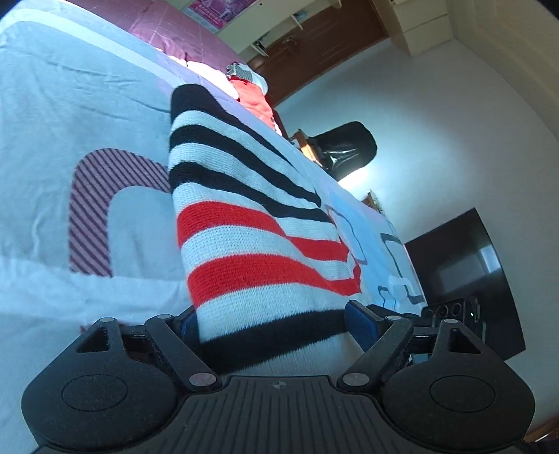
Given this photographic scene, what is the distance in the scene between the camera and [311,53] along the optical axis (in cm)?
267.0

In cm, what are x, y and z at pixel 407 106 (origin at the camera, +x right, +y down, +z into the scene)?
(137.5, -142.4, 235.2)

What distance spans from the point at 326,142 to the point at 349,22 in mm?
1650

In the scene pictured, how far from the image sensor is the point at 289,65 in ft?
9.148

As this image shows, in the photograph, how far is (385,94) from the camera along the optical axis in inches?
99.18

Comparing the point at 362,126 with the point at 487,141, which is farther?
the point at 362,126

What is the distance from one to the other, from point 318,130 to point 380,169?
96.5 centimetres

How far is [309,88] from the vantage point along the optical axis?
123.31 inches

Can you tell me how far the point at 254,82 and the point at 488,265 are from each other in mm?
2034

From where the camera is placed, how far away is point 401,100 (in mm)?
2394

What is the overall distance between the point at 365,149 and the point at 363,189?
432mm

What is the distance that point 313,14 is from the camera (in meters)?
2.120

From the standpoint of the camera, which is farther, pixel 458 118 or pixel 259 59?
pixel 259 59

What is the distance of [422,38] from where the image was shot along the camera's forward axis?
6.803 ft

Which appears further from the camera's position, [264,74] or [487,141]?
[264,74]

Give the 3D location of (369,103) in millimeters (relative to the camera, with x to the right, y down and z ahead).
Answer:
(1020, -1547, 2623)

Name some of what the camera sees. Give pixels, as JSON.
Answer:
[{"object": "bedsheet", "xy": [70, 105]}, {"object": "striped sweater", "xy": [252, 224]}]

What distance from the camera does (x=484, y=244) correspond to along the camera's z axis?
5.064 ft
